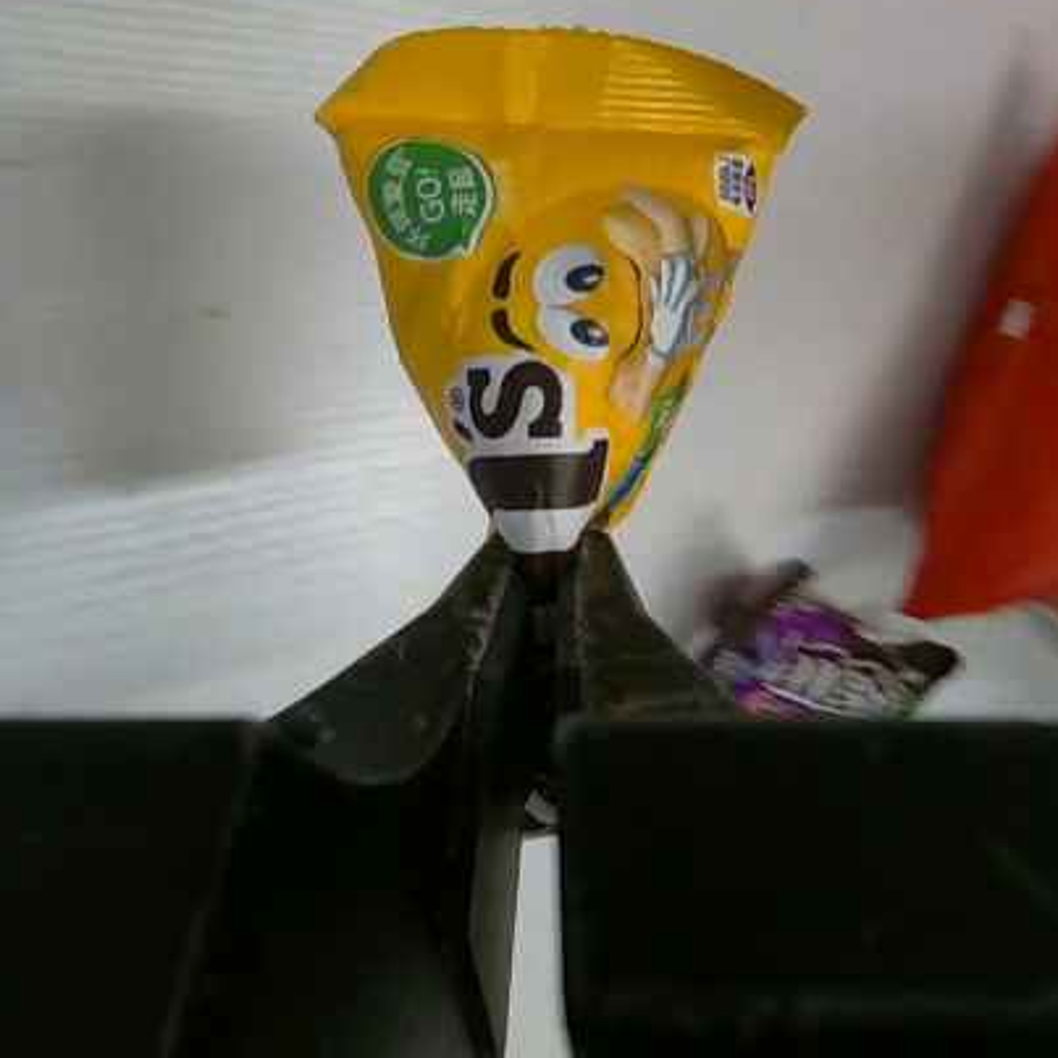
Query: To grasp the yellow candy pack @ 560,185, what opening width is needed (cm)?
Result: The physical width of the yellow candy pack @ 560,185 comes out to 4.7 cm.
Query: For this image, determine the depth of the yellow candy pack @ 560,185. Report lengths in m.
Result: In camera coordinates, the yellow candy pack @ 560,185 has a depth of 0.125 m.
